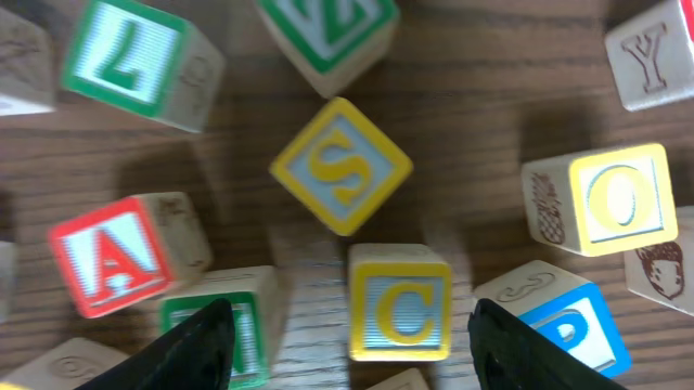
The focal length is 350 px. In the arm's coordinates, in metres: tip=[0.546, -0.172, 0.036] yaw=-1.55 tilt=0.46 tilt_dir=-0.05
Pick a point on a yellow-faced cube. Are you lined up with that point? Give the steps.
Yellow-faced cube: at (398, 271)
Going straight down, the gripper lands at: (345, 311)
Gap right in the image ≈ 0.015 m
Gap up in the image ≈ 0.012 m
Image right, in the arm's axes = (cos(yaw), sin(yaw)) = (cos(-1.55), sin(-1.55)) = (0.021, -1.000)
Image up, in the arm's axes = (-sin(yaw), cos(yaw)) = (1.000, 0.021)
Move = gap right * image right + gap up * image up = 0.015 * (0.021, -1.000) + 0.012 * (1.000, 0.021) = (0.012, -0.015) m
New position = tip + move = (0.546, -0.172) + (0.012, -0.015) = (0.558, -0.187) m
Length of the move = sqrt(0.012^2 + (-0.015)^2) = 0.019 m
Lined up (within 0.02 m)? 0.019 < 0.02, so yes
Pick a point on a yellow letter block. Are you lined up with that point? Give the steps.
Yellow letter block: at (343, 167)
Going straight down, the gripper lands at: (345, 311)
Gap right in the image ≈ -0.001 m
Gap up in the image ≈ 0.042 m
Image right, in the arm's axes = (cos(yaw), sin(yaw)) = (cos(-1.55), sin(-1.55)) = (0.021, -1.000)
Image up, in the arm's axes = (-sin(yaw), cos(yaw)) = (1.000, 0.021)
Move = gap right * image right + gap up * image up = -0.001 * (0.021, -1.000) + 0.042 * (1.000, 0.021) = (0.042, 0.002) m
New position = tip + move = (0.546, -0.172) + (0.042, 0.002) = (0.588, -0.170) m
Length of the move = sqrt(0.042^2 + 0.002^2) = 0.042 m
Lined up (within 0.02 m)? 0.042 >= 0.02, so no
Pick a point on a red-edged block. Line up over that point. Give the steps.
Red-edged block: at (131, 249)
Going straight down, the gripper lands at: (345, 311)
Gap right in the image ≈ -0.063 m
Gap up in the image ≈ 0.017 m
Image right, in the arm's axes = (cos(yaw), sin(yaw)) = (cos(-1.55), sin(-1.55)) = (0.021, -1.000)
Image up, in the arm's axes = (-sin(yaw), cos(yaw)) = (1.000, 0.021)
Move = gap right * image right + gap up * image up = -0.063 * (0.021, -1.000) + 0.017 * (1.000, 0.021) = (0.016, 0.063) m
New position = tip + move = (0.546, -0.172) + (0.016, 0.063) = (0.562, -0.109) m
Length of the move = sqrt(0.016^2 + 0.063^2) = 0.065 m
Lined up before the move (within 0.02 m)? 0.065 >= 0.02, so no
